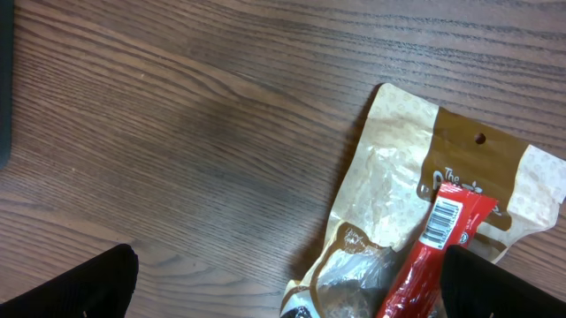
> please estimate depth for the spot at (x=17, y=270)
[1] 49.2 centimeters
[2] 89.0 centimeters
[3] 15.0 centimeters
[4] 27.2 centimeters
[4]
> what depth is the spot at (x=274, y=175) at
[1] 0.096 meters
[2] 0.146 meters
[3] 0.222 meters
[3]
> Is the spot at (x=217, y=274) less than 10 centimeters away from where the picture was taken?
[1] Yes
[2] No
[2]
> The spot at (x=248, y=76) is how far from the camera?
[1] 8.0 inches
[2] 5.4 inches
[1]
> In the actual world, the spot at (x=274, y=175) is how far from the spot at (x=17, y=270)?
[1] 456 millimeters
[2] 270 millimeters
[2]
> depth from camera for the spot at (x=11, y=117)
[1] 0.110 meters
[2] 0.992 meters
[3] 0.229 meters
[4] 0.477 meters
[3]
